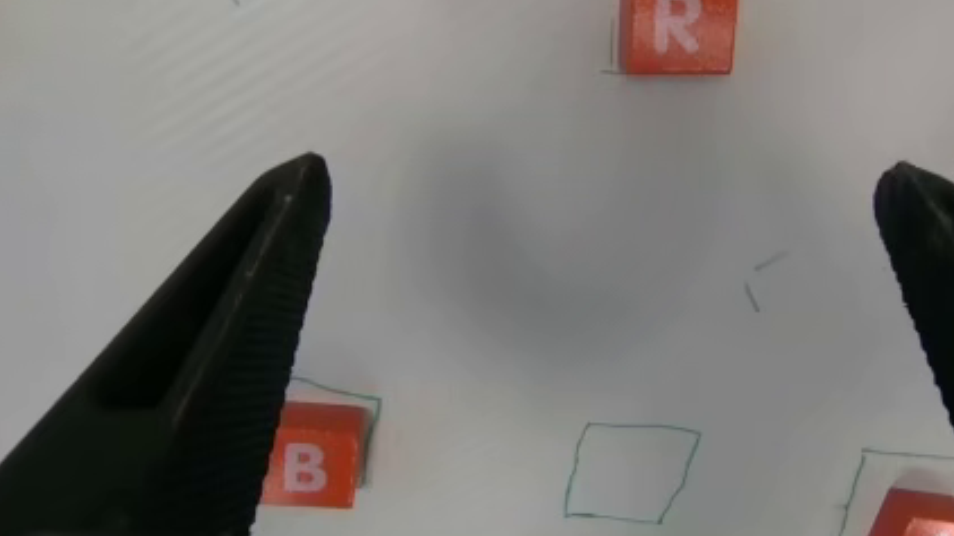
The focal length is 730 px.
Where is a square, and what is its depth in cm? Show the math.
Location: (631, 457)
Opposite edges: (572, 467), (685, 477)
Apparent size = sqrt((685 - 572)**2 + (477 - 467)**2) = 113 px
Physical size ~ 4.2 cm
Distance from the camera = focal length * physical size / apparent size = 730 * 4.2 / 113 = 27.1 cm
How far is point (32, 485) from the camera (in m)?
0.067
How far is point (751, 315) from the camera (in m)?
0.246
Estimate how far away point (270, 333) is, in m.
0.097
